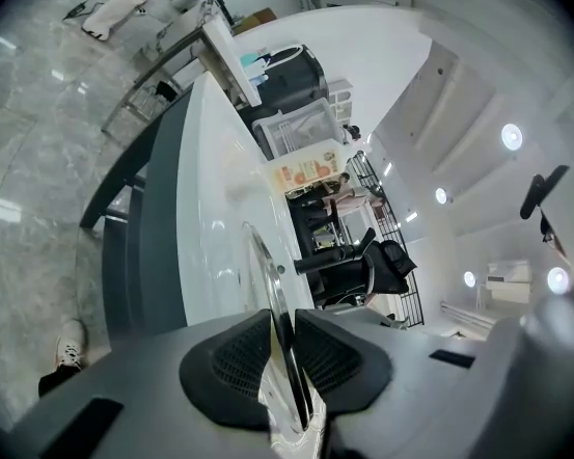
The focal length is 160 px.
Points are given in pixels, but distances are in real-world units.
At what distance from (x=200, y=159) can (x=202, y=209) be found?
0.055 meters

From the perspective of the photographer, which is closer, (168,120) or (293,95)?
(168,120)

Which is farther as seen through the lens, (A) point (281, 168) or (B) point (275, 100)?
(B) point (275, 100)

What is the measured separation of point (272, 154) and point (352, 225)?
16.966 ft

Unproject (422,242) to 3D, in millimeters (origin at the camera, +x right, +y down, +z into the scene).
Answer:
(5197, 481, 4954)

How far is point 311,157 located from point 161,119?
358 mm

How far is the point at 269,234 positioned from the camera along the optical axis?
39.2cm

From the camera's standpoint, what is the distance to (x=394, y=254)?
40.62 inches

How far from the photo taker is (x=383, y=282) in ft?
2.937

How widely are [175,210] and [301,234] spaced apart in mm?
706

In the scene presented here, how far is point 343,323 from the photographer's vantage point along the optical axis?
3.20 inches

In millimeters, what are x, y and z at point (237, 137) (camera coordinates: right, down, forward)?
(-99, -186, 283)

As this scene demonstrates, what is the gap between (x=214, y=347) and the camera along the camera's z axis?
0.057m

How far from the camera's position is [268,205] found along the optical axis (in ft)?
1.341

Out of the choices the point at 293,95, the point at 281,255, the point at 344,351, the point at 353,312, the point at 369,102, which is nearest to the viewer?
the point at 344,351

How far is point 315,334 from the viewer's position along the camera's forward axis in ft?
0.277

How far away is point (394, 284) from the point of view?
34.70 inches

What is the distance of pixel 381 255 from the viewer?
1067mm

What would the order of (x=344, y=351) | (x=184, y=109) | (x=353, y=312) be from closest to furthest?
(x=344, y=351) → (x=353, y=312) → (x=184, y=109)

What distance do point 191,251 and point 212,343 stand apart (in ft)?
0.237

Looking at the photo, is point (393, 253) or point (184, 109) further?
point (393, 253)

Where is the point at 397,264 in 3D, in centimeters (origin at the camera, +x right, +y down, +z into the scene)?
(77.7, 24.3, 97.2)

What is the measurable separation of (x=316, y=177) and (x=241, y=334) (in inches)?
16.87
